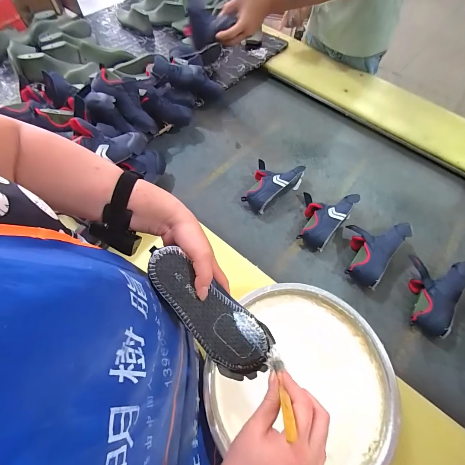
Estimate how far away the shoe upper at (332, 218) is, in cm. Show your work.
Edges: (304, 199), (360, 199)
True size: about 16.6 cm
Size in pixels = 360 - 304 = 56 px
Focal length: about 250 px
Depth = focal length * true size / size in pixels = 250 * 16.6 / 56 = 74.1 cm
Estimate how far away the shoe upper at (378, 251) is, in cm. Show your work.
Edges: (345, 227), (411, 227)
True size: about 18.4 cm
Size in pixels = 411 - 345 = 66 px
Depth = focal length * true size / size in pixels = 250 * 18.4 / 66 = 69.7 cm
